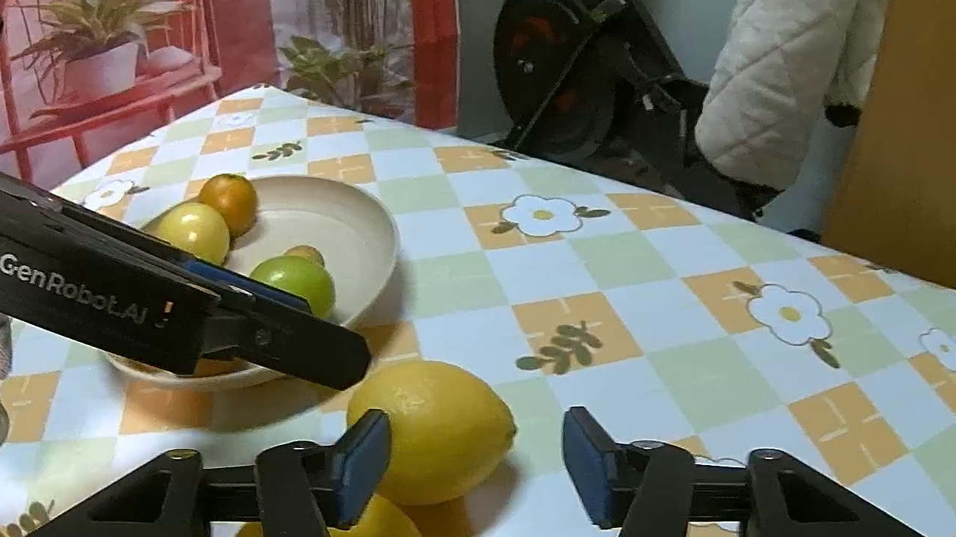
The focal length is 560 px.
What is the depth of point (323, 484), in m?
0.091
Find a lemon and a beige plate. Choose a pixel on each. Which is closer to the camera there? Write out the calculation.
Lemon: at (453, 429), depth ≈ 18.9 cm
Beige plate: at (338, 218), depth ≈ 36.1 cm
Depths: 18.9 < 36.1
Closer to the camera: lemon
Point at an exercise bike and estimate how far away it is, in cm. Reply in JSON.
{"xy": [585, 67], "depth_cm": 114.1}
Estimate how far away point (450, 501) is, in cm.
21.7
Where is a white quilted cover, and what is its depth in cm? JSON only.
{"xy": [807, 21], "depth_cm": 51.2}
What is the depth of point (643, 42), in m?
0.987
